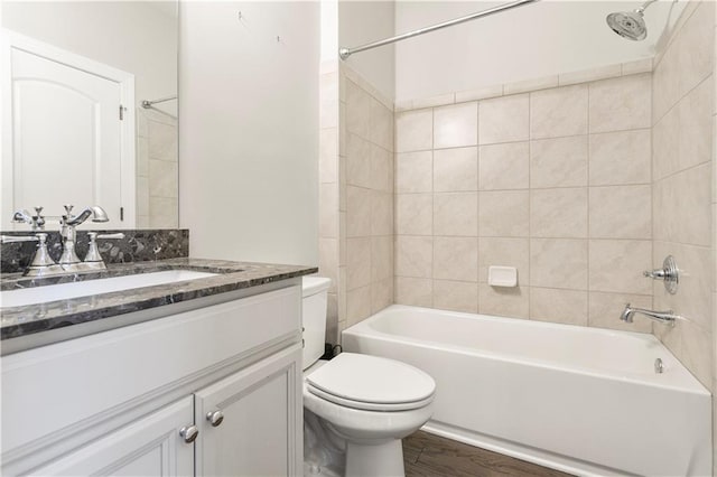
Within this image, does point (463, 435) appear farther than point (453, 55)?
No

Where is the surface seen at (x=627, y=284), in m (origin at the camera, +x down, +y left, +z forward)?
(0.25, -1.46, 1.97)

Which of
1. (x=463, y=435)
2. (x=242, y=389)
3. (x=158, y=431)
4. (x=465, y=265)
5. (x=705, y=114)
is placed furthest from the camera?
(x=465, y=265)

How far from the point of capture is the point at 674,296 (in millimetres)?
1590

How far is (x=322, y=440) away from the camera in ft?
5.18

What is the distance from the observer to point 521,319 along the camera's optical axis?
220 centimetres

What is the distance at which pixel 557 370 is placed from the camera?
1.52 metres

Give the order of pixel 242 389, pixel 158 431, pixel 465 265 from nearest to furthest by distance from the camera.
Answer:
pixel 158 431
pixel 242 389
pixel 465 265

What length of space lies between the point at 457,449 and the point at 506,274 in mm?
1036

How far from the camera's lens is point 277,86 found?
177 cm

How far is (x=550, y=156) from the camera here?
6.95 ft

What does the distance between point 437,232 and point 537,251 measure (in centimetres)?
61

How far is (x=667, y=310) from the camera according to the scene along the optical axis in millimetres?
1681

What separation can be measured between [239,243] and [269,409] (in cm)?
79

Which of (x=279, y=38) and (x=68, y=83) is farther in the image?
(x=279, y=38)

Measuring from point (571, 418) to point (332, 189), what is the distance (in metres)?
1.47

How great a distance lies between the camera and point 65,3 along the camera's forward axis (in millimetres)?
1052

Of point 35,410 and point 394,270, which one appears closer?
point 35,410

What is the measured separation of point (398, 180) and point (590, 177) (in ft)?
3.74

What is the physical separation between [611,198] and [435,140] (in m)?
1.06

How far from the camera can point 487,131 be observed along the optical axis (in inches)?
89.4

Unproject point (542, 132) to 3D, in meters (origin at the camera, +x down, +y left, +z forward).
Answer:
(-0.62, -1.08, 2.13)

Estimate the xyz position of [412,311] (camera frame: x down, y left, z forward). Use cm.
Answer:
(49, -36, 242)
